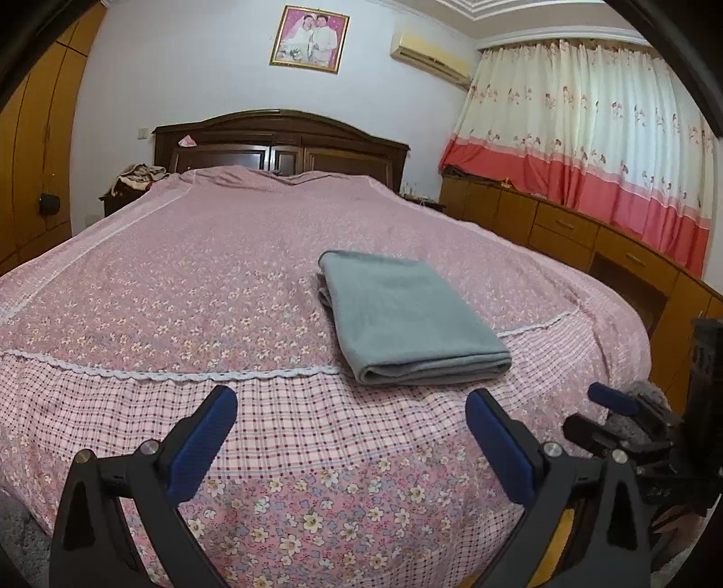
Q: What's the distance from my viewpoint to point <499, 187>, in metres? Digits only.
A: 1.83
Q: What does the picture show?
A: A folded gray-green cloth lies on a bed with a pink floral cover in a bedroom, with robot grippers in the foreground.
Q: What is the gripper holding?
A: Nothing; it's empty.
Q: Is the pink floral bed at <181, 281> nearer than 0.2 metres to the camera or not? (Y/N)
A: N
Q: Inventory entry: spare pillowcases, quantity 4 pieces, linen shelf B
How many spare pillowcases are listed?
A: The entry lists 4 pieces.
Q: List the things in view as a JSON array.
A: ["bed", "pink floral bedspread", "folded gray-green cloth", "wooden headboard", "framed picture", "air conditioner", "curtains", "wooden cabinets", "wardrobe", "robot grippers"]
